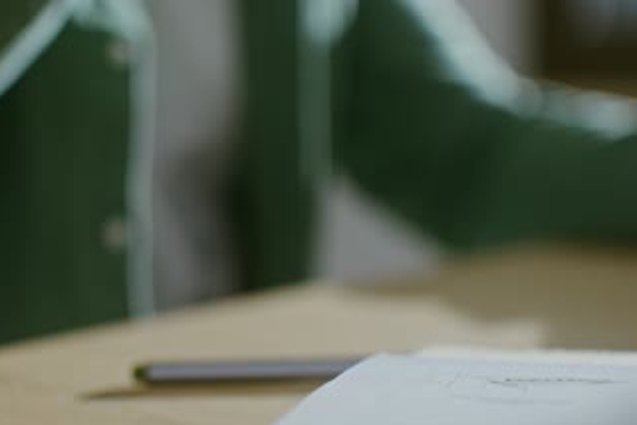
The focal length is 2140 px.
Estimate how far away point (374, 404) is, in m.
0.80
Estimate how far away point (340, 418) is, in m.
0.79
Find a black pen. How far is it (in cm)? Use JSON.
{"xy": [241, 370], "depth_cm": 100.2}
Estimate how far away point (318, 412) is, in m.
0.79
